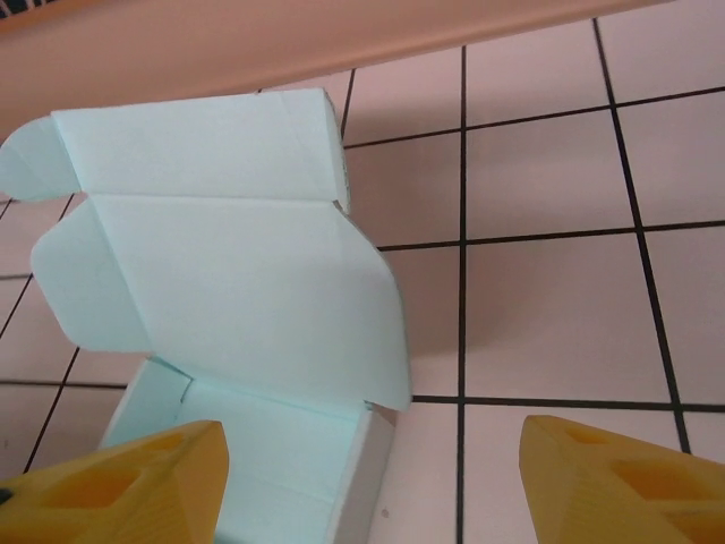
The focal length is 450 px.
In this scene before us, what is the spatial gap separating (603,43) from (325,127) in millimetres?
289

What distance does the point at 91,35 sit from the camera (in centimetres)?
45.4

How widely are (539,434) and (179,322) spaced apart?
206mm

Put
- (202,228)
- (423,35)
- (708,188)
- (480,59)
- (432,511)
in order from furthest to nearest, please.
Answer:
1. (423,35)
2. (480,59)
3. (708,188)
4. (432,511)
5. (202,228)

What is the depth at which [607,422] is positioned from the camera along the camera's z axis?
0.214 m

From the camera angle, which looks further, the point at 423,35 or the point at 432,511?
the point at 423,35

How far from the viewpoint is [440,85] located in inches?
14.30

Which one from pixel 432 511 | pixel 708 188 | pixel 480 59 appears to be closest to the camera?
pixel 432 511

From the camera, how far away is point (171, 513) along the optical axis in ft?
0.227

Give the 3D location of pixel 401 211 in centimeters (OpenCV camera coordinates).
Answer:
(2.8, -4.6, 31.4)

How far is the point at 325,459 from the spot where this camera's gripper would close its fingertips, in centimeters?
17.1

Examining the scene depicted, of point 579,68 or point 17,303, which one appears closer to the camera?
point 579,68

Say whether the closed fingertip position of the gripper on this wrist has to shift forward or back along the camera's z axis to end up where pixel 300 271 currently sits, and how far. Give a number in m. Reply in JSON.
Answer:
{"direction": "forward", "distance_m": 0.095}

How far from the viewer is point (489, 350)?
9.78 inches

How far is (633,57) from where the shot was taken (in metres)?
0.314

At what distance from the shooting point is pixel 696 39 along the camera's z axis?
30.5 cm

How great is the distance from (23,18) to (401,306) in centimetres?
52.5

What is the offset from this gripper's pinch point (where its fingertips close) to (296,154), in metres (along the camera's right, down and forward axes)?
(-0.026, -0.078, 0.067)

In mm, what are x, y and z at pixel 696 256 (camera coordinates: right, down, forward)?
(179, -11, 237)

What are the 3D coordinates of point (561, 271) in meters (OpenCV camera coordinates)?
(0.115, -0.003, 0.257)

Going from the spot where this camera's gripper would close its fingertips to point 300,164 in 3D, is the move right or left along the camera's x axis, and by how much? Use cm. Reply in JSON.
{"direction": "left", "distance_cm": 2.4}

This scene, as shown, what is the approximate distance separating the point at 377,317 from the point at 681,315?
0.530 feet

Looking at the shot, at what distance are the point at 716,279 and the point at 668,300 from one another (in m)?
0.026

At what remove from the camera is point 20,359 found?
1.204 ft

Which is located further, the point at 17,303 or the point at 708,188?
the point at 17,303

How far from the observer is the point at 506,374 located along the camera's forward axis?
24.0cm

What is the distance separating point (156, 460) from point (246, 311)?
0.146m
